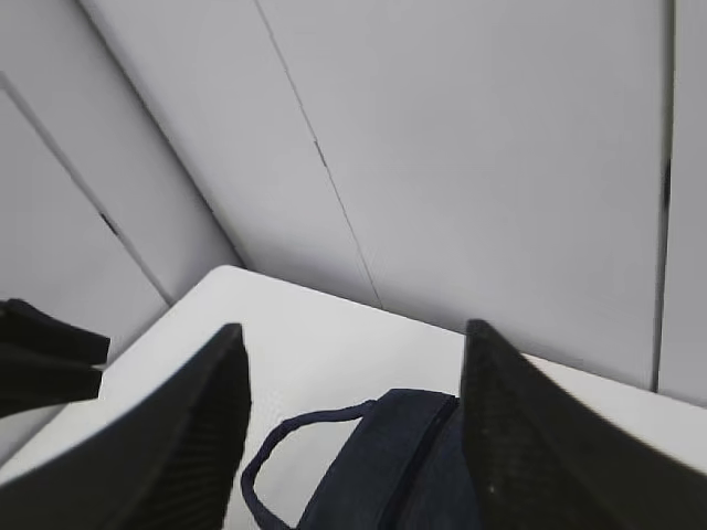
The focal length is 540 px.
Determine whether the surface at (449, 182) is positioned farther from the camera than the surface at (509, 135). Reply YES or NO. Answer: YES
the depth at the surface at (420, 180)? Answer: 576 millimeters
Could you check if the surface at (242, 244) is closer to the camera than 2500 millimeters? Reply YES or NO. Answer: YES
